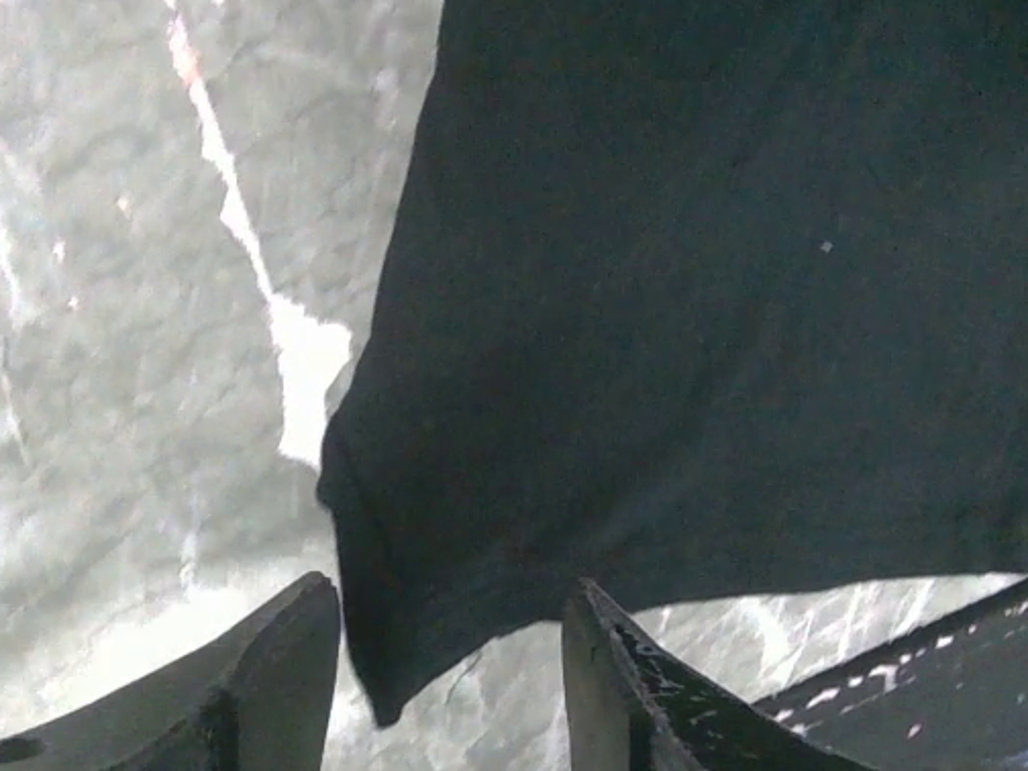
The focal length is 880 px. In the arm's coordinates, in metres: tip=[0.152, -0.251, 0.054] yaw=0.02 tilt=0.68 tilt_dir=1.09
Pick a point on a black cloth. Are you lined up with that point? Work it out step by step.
Black cloth: pixel (723, 370)
Where the gripper would land if it went straight down: (380, 510)
Gap right in the picture ≈ 0.080 m
Gap up in the picture ≈ 0.027 m
Picture right, in the arm's axes = (cos(yaw), sin(yaw)) = (cos(0.02), sin(0.02)) = (1.000, 0.020)
Picture up, in the arm's axes = (-sin(yaw), cos(yaw)) = (-0.020, 1.000)
Move = gap right × picture right + gap up × picture up = 0.080 × (1.000, 0.020) + 0.027 × (-0.020, 1.000) = (0.079, 0.029) m
Goal = tip + move = (0.152, -0.251) + (0.079, 0.029) = (0.231, -0.222) m
Distance to move = √(0.079² + 0.029²) = 0.084 m
Lined up (within 0.02 m)? 0.084 ≥ 0.02, so no
